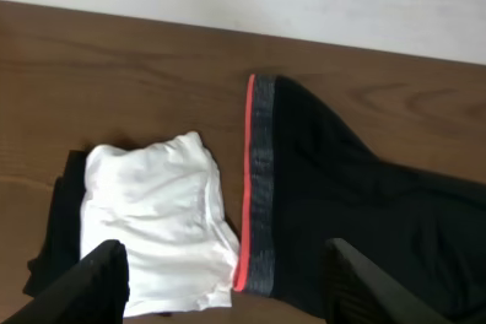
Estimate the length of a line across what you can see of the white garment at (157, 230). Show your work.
Real size ≈ 21.1 cm
Endpoints: (147, 147), (167, 310)
Size in the image = √((167 − 147)² + (310 − 147)²) = 164 px
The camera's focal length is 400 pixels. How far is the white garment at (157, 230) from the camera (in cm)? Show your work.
Depth = focal length × real size ÷ size in the image = 400 × 21.1 ÷ 164 = 51.5 cm
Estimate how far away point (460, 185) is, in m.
0.615
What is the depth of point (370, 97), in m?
0.692
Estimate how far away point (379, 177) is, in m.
0.614
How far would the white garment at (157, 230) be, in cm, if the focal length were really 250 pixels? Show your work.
Depth = focal length × real size ÷ size in the image = 250 × 21.1 ÷ 164 = 32.2 cm
